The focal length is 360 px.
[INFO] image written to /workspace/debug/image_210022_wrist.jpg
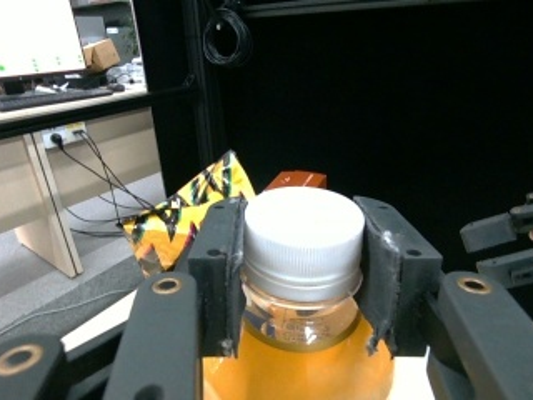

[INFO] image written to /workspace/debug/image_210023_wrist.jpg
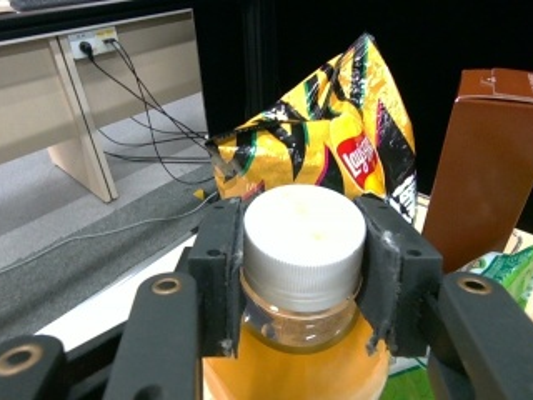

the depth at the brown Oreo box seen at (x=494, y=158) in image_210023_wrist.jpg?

Roughly 19.8 centimetres.

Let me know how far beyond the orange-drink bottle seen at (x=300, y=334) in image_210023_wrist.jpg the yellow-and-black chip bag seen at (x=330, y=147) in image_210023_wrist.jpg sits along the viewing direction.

Roughly 11.0 centimetres.

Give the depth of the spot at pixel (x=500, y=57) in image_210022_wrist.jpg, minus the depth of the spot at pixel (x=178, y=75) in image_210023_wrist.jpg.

-73.1 centimetres.

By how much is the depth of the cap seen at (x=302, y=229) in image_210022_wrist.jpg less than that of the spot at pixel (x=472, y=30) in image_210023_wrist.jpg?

75.6 centimetres.

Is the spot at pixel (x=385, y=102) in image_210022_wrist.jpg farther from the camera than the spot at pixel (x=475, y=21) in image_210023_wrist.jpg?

Yes.

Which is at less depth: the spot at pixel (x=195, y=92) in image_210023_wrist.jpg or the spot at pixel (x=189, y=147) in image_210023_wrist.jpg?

The spot at pixel (x=195, y=92) in image_210023_wrist.jpg.

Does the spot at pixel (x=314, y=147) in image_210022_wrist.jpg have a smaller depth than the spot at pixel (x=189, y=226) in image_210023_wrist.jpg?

Yes.

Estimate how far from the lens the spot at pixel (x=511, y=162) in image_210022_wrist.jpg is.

Roughly 91.2 centimetres.

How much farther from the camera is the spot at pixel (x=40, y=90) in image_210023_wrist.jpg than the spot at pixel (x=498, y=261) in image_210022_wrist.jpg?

95.5 centimetres.

